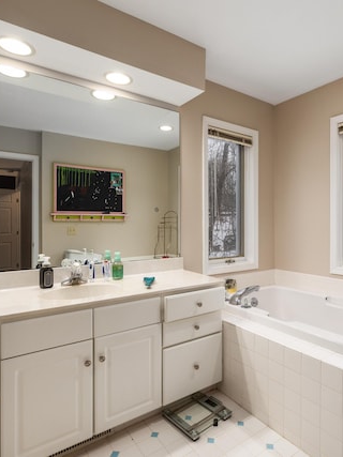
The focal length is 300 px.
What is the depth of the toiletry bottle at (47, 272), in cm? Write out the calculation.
Edge pixels: (46, 256), (46, 288)
True span ≈ 19.4 cm
Span in pixels = 288 - 256 = 32 px
Distance from the camera = focal length · true span / span in pixels = 300 · 19.4 / 32 = 181.9 cm
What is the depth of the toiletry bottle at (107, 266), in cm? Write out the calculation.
Edge pixels: (107, 249), (106, 279)
True span ≈ 20.4 cm
Span in pixels = √((107 - 106)² + (279 - 249)²) = 30 px
Distance from the camera = focal length · true span / span in pixels = 300 · 20.4 / 30 = 204.0 cm
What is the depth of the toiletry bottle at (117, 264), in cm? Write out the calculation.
Edge pixels: (117, 251), (117, 280)
True span ≈ 19.8 cm
Span in pixels = 280 - 251 = 29 px
Distance from the camera = focal length · true span / span in pixels = 300 · 19.8 / 29 = 204.8 cm
